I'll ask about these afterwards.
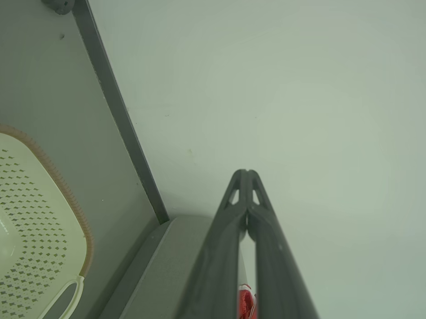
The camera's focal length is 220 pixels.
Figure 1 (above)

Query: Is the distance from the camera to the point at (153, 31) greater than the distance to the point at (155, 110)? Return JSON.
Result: {"estimate": false}
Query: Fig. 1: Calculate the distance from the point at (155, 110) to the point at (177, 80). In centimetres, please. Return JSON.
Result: {"estimate_cm": 11.0}
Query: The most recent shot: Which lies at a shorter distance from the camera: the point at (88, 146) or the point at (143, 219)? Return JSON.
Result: {"estimate": "point at (88, 146)"}
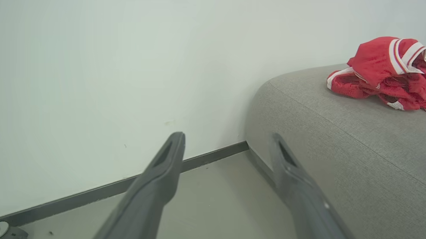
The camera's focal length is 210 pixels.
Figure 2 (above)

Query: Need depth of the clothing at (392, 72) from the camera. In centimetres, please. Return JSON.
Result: {"estimate_cm": 38.6}
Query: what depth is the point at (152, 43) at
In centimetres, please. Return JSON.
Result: {"estimate_cm": 49.5}
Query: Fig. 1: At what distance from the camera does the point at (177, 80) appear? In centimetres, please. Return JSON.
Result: {"estimate_cm": 58.5}
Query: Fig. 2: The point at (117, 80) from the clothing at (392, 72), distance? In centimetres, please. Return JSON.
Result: {"estimate_cm": 58.2}
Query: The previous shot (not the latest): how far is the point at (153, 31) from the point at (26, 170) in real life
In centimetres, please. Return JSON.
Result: {"estimate_cm": 39.9}
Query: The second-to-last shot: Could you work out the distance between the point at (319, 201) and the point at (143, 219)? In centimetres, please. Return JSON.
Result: {"estimate_cm": 59.2}
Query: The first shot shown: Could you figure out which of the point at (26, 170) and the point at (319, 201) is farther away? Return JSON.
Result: {"estimate": "point at (319, 201)"}
